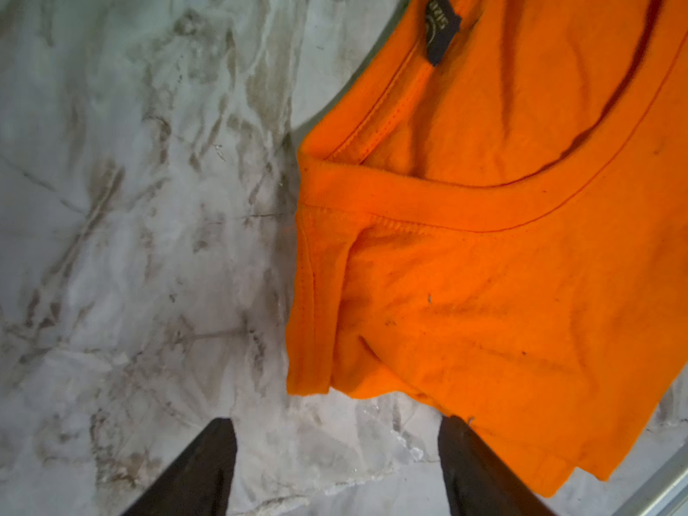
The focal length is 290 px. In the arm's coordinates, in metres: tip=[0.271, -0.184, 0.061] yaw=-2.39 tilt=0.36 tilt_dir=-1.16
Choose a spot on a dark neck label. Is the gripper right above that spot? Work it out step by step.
Dark neck label: at (440, 31)
Going straight down, the gripper lands at: (332, 383)
Offset right in the image ≈ 0.044 m
Offset up in the image ≈ 0.133 m
Image right, in the arm's axes = (cos(yaw), sin(yaw)) = (cos(-2.39), sin(-2.39)) = (-0.731, -0.683)
Image up, in the arm's axes = (-sin(yaw), cos(yaw)) = (0.683, -0.731)
Move = offset right * image right + offset up * image up = 0.044 * (-0.731, -0.683) + 0.133 * (0.683, -0.731) = (0.059, -0.127) m
New position = tip + move = (0.271, -0.184) + (0.059, -0.127) = (0.330, -0.311) m
Length of the move = sqrt(0.059^2 + (-0.127)^2) = 0.140 m
Lined up (within 0.02 m)? 0.140 >= 0.02, so no
